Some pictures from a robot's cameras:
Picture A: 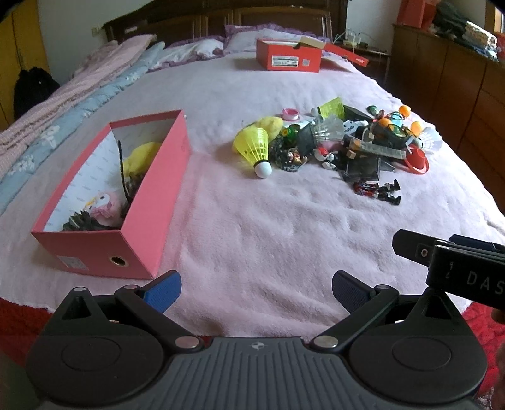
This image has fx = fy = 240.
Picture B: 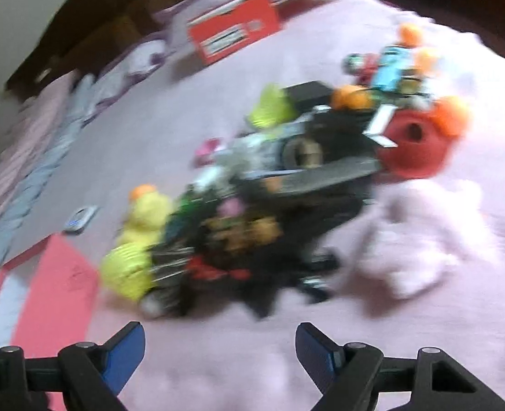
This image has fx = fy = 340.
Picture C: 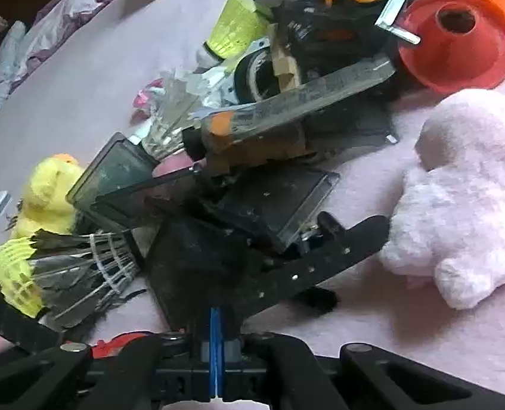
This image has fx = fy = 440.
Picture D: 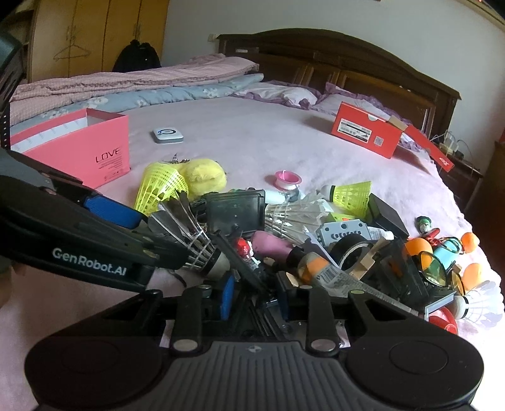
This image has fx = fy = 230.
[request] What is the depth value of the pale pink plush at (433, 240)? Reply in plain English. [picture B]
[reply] The pale pink plush at (433, 240) is at a depth of 0.207 metres.
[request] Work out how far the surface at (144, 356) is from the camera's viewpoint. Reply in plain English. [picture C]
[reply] In camera coordinates, the surface at (144, 356) has a depth of 0.087 metres.
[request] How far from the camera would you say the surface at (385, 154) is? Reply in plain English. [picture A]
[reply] The surface at (385, 154) appears at a camera distance of 0.358 metres.
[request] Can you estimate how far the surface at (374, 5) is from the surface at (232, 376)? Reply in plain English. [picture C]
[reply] The straight-line distance between the surface at (232, 376) and the surface at (374, 5) is 0.229 metres.
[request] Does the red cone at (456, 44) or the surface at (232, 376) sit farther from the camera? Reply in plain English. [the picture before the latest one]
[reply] Comparing the red cone at (456, 44) with the surface at (232, 376), the object at greater depth is the red cone at (456, 44).
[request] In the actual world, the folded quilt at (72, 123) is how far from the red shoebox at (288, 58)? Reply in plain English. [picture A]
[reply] The red shoebox at (288, 58) lies at a distance from the folded quilt at (72, 123) of about 0.961 metres.
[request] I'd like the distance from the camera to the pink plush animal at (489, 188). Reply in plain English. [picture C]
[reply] In camera coordinates, the pink plush animal at (489, 188) has a depth of 0.137 metres.
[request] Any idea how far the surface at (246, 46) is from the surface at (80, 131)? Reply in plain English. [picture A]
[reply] The actual distance between the surface at (246, 46) and the surface at (80, 131) is close to 1.226 metres.
